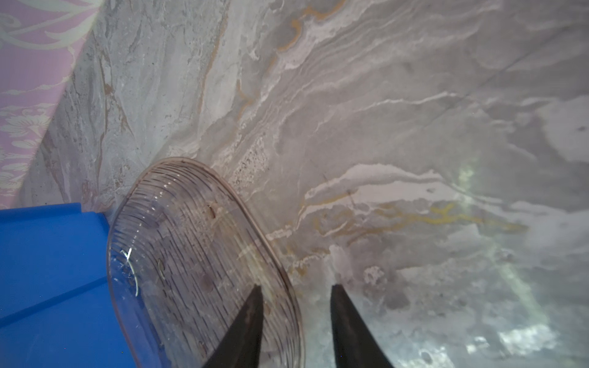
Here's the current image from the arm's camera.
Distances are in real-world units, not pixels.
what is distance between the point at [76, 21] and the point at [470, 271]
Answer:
I'd say 34.4 centimeters.
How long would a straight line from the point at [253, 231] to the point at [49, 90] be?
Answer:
Estimated: 28.1 centimeters.
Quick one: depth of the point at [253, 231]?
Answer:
Depth: 12.1 centimeters.
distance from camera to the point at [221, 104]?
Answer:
Its depth is about 12.5 centimeters.
